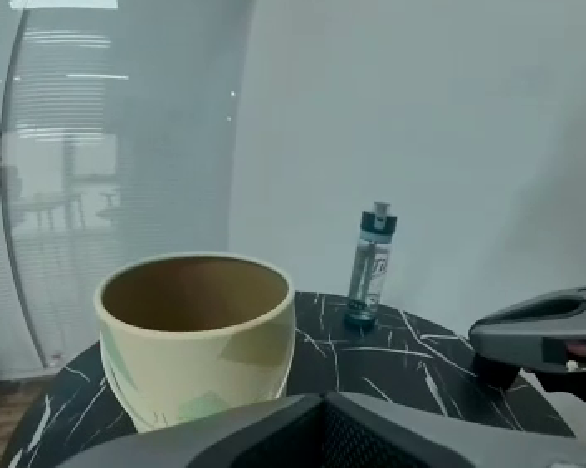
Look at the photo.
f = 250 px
[request] How much distance separates the camera from the container located at (196, 336)? In centimeters, please. Number only.
[reply] 14.3
[request] Depth-wise, the point at (301, 40) or the point at (447, 248): which comes first?
[reply] point at (447, 248)
[request] How far does the point at (133, 261) lie from the point of view of this shot? In centimeters, please. Number only.
[reply] 113.2
